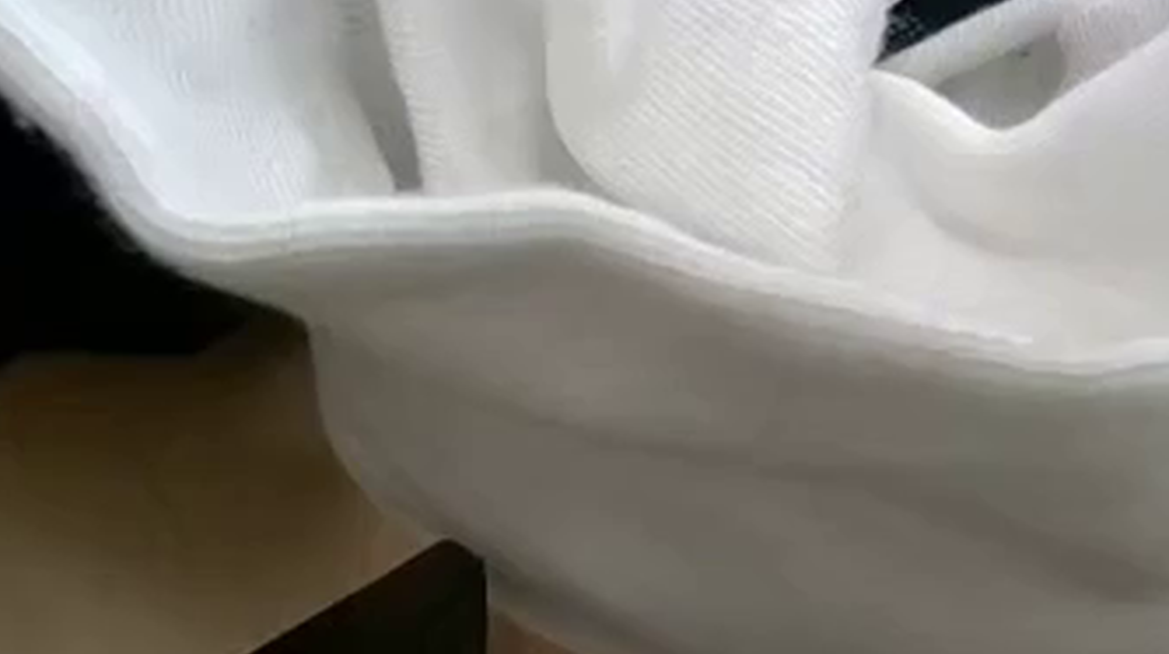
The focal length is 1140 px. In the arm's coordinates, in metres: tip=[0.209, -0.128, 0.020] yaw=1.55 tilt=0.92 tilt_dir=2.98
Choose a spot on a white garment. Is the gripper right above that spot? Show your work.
White garment: at (887, 393)
Going straight down, the gripper lands at: (755, 600)
Gap right in the picture: about -0.007 m, ignoring height (the point only appears right of the landing spot because of the viewpoint)
Gap up in the picture: about -0.008 m, ignoring height (the point only appears above the landing spot because of the viewpoint)
Picture right, in the arm's axes = (cos(yaw), sin(yaw)) = (cos(1.55), sin(1.55)) = (0.021, 1.000)
Picture up, in the arm's axes = (-sin(yaw), cos(yaw)) = (-1.000, 0.021)
Move = gap right * picture right + gap up * picture up = -0.007 * (0.021, 1.000) + (-0.008) * (-1.000, 0.021) = (0.008, -0.007) m
New position = tip + move = (0.209, -0.128) + (0.008, -0.007) = (0.217, -0.135) m
Length of the move = sqrt(0.008^2 + (-0.007)^2) = 0.011 m
Lined up (within 0.02 m)? 0.011 < 0.02, so yes
